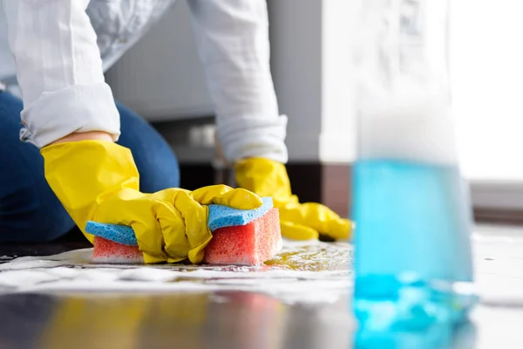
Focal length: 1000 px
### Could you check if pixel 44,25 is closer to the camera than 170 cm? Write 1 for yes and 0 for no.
1

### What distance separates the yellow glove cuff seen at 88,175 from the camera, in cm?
92 cm

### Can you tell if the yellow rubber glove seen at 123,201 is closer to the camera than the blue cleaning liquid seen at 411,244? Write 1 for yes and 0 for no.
0

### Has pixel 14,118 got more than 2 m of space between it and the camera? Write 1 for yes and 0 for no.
0

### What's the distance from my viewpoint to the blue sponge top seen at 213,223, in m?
0.85 m

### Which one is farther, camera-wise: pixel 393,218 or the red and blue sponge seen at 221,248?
the red and blue sponge seen at 221,248

